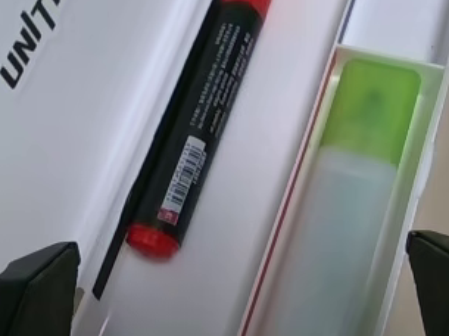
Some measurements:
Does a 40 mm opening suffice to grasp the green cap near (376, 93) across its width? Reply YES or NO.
YES
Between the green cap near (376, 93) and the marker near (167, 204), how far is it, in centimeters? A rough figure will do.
approx. 8 cm
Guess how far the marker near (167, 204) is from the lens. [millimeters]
approx. 178 mm
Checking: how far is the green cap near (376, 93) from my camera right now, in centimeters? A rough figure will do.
approx. 19 cm
